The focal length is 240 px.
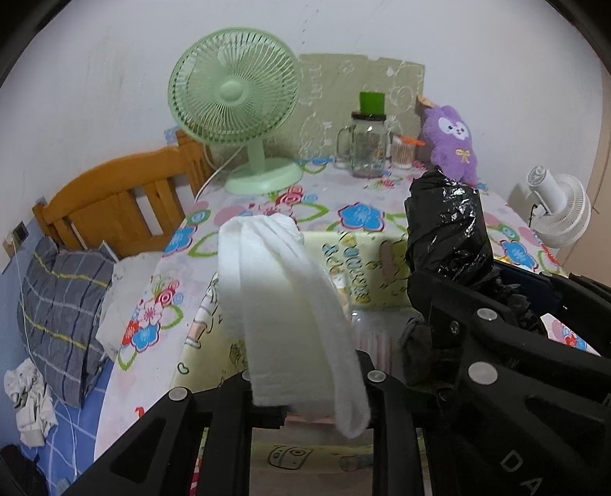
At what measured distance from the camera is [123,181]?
1.795ft

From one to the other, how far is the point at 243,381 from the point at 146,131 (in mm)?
695

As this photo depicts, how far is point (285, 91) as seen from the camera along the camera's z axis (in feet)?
1.056

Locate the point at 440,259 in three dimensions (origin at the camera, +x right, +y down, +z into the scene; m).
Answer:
(0.057, 0.004, 0.091)

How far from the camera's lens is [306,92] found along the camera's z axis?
487 mm

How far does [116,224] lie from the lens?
633 millimetres

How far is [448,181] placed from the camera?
98mm

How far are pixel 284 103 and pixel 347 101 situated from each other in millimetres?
244

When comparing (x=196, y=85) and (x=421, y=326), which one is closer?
(x=421, y=326)

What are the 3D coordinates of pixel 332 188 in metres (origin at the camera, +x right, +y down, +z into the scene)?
(0.052, -0.115, 0.451)

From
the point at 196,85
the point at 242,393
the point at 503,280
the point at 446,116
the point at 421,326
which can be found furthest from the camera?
the point at 446,116

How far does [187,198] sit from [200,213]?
0.276 metres

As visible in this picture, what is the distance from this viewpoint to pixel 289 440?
136 millimetres

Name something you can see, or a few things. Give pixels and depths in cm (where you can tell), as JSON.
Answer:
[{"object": "folded white cloth", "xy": [283, 307]}, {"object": "wooden bed headboard", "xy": [111, 206], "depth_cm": 58.9}, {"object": "pale yellow fabric bin", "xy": [368, 264], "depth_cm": 18.5}]

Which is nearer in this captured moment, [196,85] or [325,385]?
[325,385]

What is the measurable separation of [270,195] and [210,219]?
121 millimetres

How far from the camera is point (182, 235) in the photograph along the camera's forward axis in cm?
37.1

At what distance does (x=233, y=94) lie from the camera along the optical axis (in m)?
0.291
